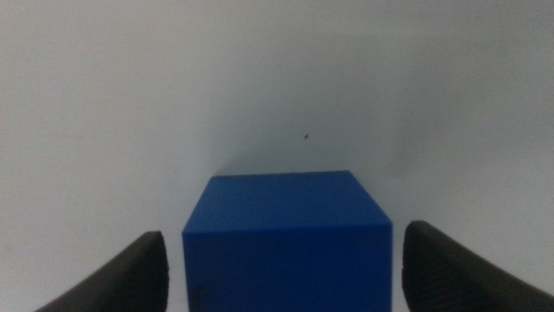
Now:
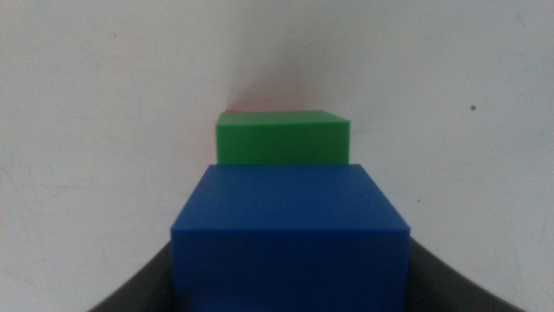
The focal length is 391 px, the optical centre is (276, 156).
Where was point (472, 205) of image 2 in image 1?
out of view
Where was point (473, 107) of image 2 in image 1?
out of view
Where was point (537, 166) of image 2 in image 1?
out of view
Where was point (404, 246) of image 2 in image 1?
on the gripper
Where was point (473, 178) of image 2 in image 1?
out of view
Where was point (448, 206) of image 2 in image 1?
out of view
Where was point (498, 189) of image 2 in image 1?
out of view
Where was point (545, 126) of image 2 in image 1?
out of view
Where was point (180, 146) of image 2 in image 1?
out of view
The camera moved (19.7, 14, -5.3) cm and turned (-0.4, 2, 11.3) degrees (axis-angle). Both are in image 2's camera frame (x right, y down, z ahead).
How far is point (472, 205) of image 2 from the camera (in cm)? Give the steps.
Match in image 1: out of view, so can't triangulate
Estimated depth ≈ 26.6 cm
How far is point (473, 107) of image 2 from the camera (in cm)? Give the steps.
Match in image 1: out of view, so can't triangulate
Estimated depth ≈ 25.7 cm
